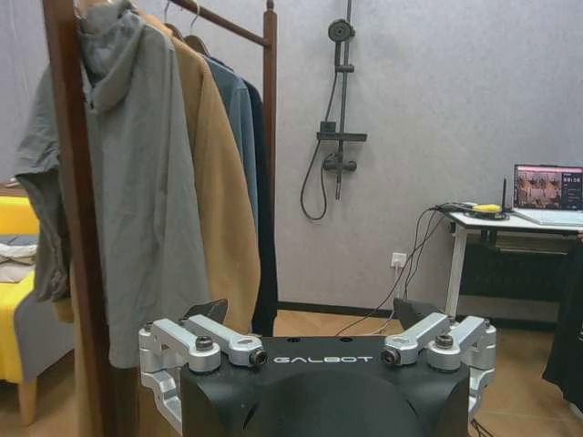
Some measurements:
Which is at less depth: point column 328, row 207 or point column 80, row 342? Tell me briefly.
Point column 80, row 342, by the look of it.
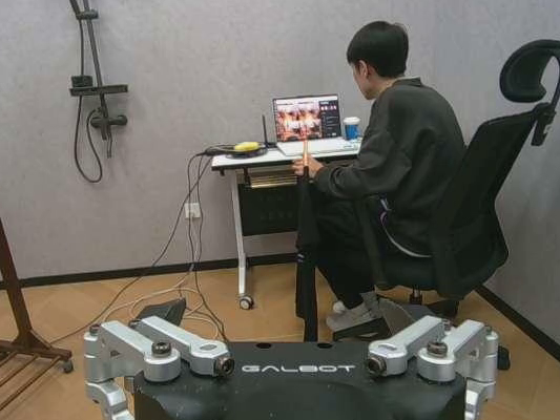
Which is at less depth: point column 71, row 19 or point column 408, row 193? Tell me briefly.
Point column 408, row 193, by the look of it.
